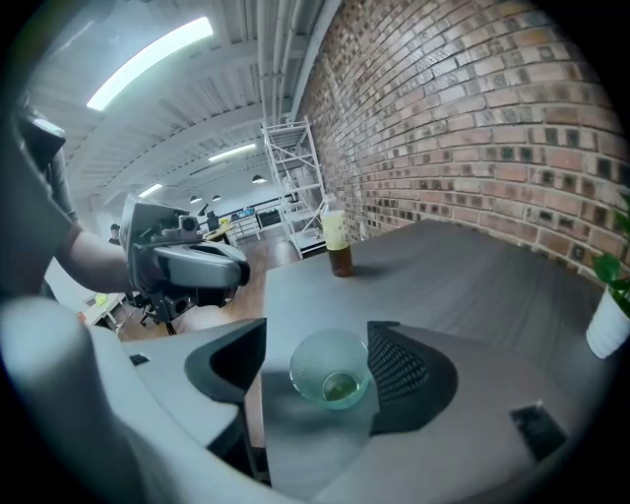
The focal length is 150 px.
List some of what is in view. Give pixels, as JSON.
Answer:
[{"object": "cup", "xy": [330, 372]}]

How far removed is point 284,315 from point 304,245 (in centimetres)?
195.1

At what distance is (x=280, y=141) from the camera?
200.5 cm

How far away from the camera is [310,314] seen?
307 mm

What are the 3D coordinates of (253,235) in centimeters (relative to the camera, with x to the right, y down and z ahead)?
(-202.5, -41.7, 462.2)

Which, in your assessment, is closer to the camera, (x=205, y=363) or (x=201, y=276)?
(x=205, y=363)

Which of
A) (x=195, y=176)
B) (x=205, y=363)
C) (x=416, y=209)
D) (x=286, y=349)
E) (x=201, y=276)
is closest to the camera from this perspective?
(x=205, y=363)

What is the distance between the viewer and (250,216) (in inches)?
151.03

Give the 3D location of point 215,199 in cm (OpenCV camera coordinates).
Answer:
(-318.4, -156.2, 405.2)

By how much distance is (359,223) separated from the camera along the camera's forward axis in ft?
4.670

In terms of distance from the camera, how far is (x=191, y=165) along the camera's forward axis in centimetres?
330.3

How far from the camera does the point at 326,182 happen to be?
6.328 ft

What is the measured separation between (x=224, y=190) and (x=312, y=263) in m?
5.003

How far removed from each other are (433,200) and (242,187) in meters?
4.944

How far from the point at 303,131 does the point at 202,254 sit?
2.462 meters

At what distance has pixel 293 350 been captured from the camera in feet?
0.763

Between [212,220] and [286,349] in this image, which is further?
[212,220]

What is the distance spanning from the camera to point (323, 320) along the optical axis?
0.933 feet
